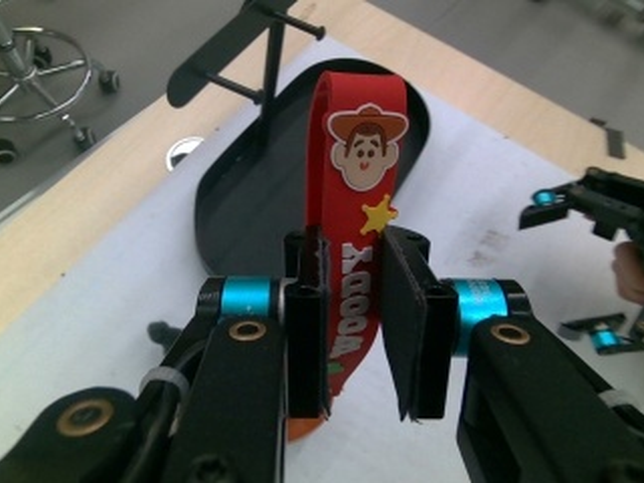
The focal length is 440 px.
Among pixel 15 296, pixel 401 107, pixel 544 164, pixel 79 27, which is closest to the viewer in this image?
pixel 401 107

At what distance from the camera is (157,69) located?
1.305m

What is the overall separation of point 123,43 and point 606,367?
1.470 meters

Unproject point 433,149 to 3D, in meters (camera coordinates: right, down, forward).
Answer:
(0.120, -0.099, 0.476)

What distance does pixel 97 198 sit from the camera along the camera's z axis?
41.7 cm

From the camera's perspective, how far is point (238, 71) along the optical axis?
1.689 feet

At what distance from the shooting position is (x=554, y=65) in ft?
5.085

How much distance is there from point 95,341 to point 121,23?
1.365 metres

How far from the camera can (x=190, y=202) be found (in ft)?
1.333

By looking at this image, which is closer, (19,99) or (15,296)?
(15,296)

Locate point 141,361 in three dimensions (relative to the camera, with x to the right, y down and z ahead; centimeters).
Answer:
(-14.2, 9.4, 33.9)

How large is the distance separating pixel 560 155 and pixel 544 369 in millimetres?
537

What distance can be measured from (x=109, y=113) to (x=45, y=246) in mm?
961

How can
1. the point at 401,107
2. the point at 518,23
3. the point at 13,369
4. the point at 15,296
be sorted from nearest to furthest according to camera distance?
the point at 401,107
the point at 13,369
the point at 15,296
the point at 518,23

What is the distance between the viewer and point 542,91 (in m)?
1.473

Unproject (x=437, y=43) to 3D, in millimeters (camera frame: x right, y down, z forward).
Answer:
(154, -264, 584)

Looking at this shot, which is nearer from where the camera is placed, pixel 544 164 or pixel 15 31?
pixel 544 164

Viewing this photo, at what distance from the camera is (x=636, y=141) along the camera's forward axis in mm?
1434

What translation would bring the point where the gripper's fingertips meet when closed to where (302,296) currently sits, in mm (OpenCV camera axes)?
(-10, 2, -35)

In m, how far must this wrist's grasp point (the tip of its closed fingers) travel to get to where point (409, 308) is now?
0.033

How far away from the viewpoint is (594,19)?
5.607ft

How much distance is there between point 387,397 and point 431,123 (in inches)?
11.84

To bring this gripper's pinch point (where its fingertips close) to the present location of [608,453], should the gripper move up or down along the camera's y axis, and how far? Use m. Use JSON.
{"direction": "down", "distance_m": 0.016}

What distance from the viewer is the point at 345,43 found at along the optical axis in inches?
22.02

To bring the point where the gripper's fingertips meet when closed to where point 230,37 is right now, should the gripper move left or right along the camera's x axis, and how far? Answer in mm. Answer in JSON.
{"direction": "left", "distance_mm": 59}

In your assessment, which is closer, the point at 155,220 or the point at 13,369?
the point at 13,369

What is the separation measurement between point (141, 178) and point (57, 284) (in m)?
0.133
